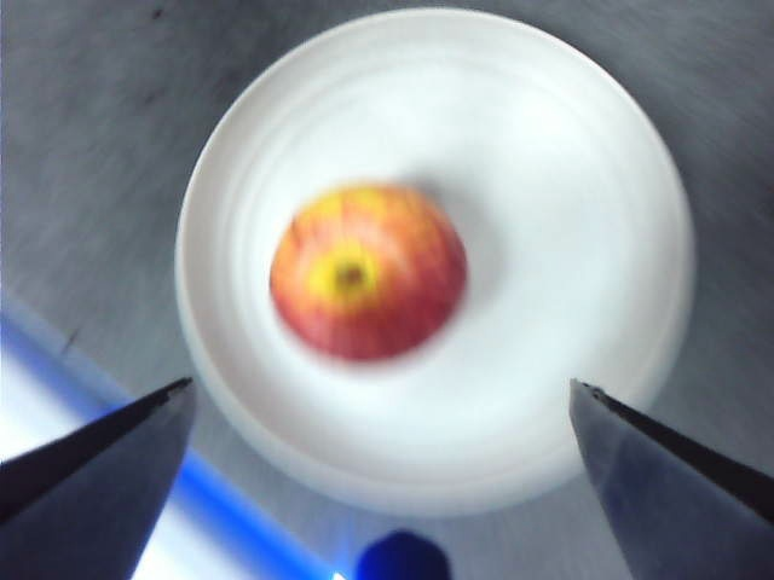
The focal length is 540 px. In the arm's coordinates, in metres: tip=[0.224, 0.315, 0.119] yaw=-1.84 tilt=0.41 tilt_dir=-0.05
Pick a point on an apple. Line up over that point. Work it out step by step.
Apple: at (369, 266)
Going straight down, the gripper lands at: (417, 355)
Offset right in the image ≈ -0.013 m
Offset up in the image ≈ 0.035 m
Image right, in the arm's axes = (cos(yaw), sin(yaw)) = (cos(-1.84), sin(-1.84)) = (-0.266, -0.964)
Image up, in the arm's axes = (-sin(yaw), cos(yaw)) = (0.964, -0.266)
Move = offset right × image right + offset up × image up = -0.013 × (-0.266, -0.964) + 0.035 × (0.964, -0.266) = (0.037, 0.003) m
New position = tip + move = (0.224, 0.315) + (0.037, 0.003) = (0.261, 0.318) m
Length of the move = √(0.037² + 0.003²) = 0.037 m
Lined up before the move (within 0.02 m)? 0.037 ≥ 0.02, so no
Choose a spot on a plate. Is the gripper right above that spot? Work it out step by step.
Plate: at (463, 105)
Going straight down, the gripper lands at: (417, 355)
Offset right in the image ≈ 0.019 m
Offset up in the image ≈ 0.108 m
Image right, in the arm's axes = (cos(yaw), sin(yaw)) = (cos(-1.84), sin(-1.84)) = (-0.266, -0.964)
Image up, in the arm's axes = (-sin(yaw), cos(yaw)) = (0.964, -0.266)
Move = offset right × image right + offset up × image up = 0.019 × (-0.266, -0.964) + 0.108 × (0.964, -0.266) = (0.099, -0.047) m
New position = tip + move = (0.224, 0.315) + (0.099, -0.047) = (0.323, 0.268) m
Length of the move = √(0.099² + (-0.047)²) = 0.110 m
Lined up (within 0.02 m)? 0.110 ≥ 0.02, so no
